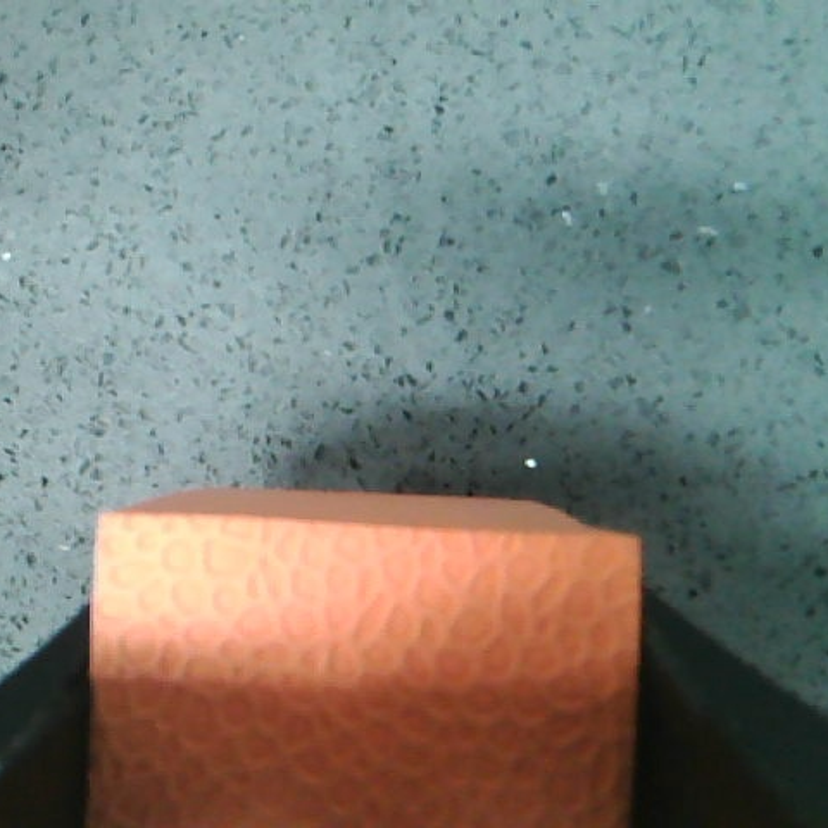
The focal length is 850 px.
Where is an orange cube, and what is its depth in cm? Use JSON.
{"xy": [335, 659], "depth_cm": 9.2}
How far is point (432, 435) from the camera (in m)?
0.18
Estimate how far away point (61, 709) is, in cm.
8.1
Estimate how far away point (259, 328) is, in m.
0.19
